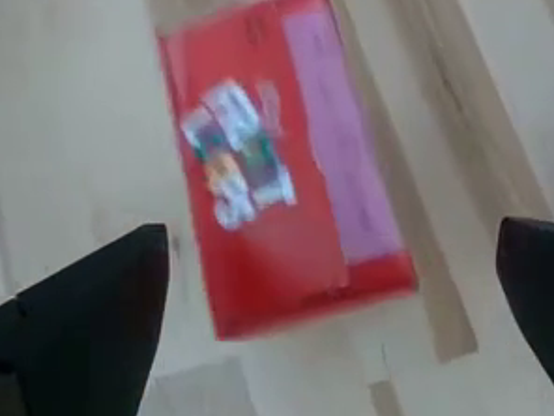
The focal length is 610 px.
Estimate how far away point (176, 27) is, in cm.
29.0
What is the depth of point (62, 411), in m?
0.07
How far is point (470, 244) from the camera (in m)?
0.25
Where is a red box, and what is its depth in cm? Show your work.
Location: (304, 257)
Opposite edges: (234, 8), (318, 315)
Size in the image = √((318 - 234)² + (315 - 8)²) = 318 px
Actual size ≈ 7.3 cm
Distance = focal length · actual size / size in the image = 610 · 7.3 / 318 = 14.0 cm
